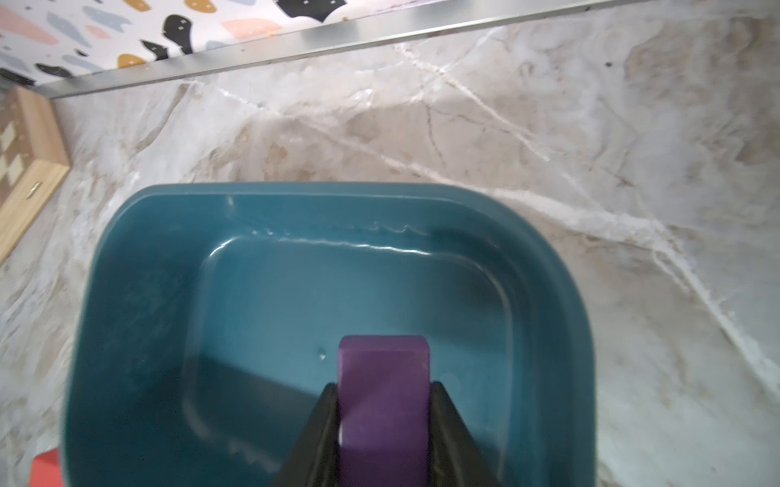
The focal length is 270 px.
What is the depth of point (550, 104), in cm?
14.8
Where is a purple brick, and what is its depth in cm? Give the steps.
Position in the image: (383, 364)
Edges: (339, 411), (428, 411)
Span in the image = 428 - 339 = 89 px
Real span ≈ 2.6 cm
Depth = focal length · real span / span in the image = 270 · 2.6 / 89 = 7.9 cm
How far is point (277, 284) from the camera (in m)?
0.186
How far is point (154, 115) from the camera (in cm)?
26.9
